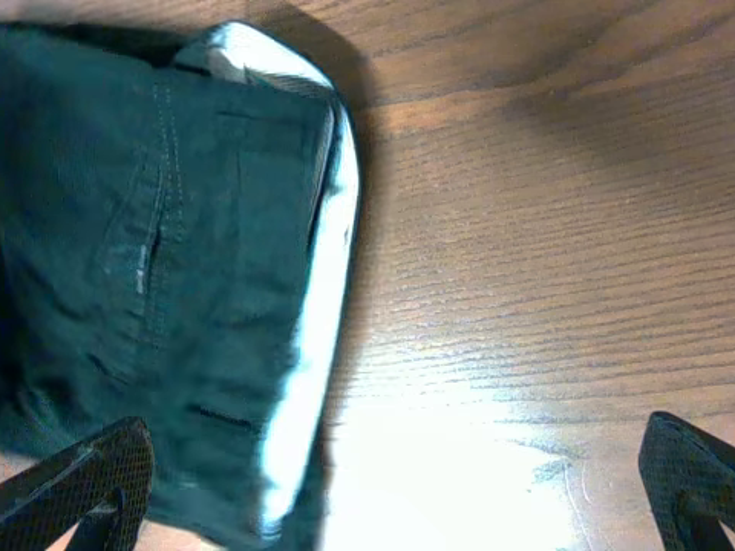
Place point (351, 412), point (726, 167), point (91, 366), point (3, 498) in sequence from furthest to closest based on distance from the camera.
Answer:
point (91, 366) > point (351, 412) > point (726, 167) > point (3, 498)

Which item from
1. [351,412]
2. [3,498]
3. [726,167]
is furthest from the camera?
[351,412]

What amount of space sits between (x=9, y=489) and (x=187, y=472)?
256 mm

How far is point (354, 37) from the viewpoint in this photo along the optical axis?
27.3 centimetres

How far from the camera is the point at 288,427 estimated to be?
0.281 meters

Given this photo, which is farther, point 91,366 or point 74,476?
point 91,366

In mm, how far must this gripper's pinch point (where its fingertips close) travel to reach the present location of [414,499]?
193

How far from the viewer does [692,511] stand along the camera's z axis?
3.14 inches

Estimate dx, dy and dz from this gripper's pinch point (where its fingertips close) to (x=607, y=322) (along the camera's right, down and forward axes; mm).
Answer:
(113, -12, 143)

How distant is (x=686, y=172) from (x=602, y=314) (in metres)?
0.078

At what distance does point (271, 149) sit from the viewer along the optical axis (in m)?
0.268

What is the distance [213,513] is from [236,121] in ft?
0.744

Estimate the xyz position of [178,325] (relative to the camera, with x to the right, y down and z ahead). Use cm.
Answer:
(-11.1, 2.9, 29.7)

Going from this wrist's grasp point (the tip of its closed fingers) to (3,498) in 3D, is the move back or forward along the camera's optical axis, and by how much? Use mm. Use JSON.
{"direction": "back", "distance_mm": 29}

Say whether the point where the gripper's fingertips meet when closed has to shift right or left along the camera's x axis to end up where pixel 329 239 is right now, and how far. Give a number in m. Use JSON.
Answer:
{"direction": "left", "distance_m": 0.024}

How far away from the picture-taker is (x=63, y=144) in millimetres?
311

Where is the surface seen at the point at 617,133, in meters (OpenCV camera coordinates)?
(0.122, -0.069, 0.235)

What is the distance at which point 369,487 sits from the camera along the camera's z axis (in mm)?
274

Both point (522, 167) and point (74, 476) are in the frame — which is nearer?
point (74, 476)

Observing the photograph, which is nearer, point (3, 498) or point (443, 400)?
point (3, 498)

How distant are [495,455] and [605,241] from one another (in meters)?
0.122

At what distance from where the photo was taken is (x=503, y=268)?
252 mm

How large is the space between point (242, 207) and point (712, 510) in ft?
0.818

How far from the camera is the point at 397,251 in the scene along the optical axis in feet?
0.880

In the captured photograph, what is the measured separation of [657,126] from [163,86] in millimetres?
263

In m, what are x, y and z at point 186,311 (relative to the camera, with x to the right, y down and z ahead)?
(-0.105, 0.021, 0.295)

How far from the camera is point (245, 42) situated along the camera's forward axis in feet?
0.881
